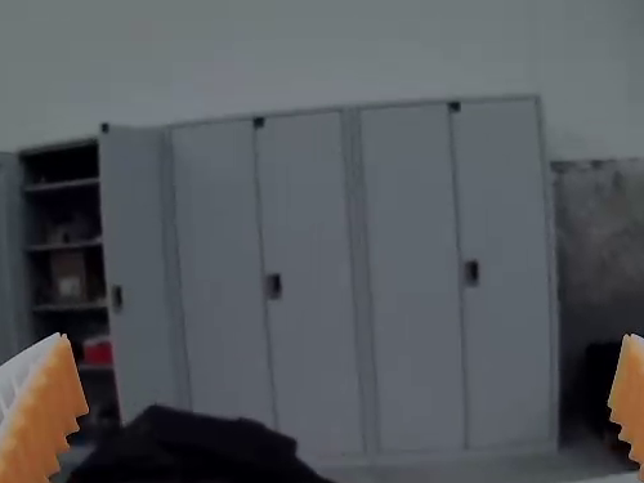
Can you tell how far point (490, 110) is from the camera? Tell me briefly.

The camera is separated from point (490, 110) by 3.39 metres.

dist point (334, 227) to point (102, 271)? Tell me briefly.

distance from point (334, 227) to point (102, 271) is roughly 1.39 metres

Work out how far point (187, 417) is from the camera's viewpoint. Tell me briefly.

Along the camera's viewing axis, point (187, 417) is 1.09 metres out.

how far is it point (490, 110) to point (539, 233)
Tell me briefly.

distance from point (490, 110) to point (539, 233) is roughly 0.66 metres

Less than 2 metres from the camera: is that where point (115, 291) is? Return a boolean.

False

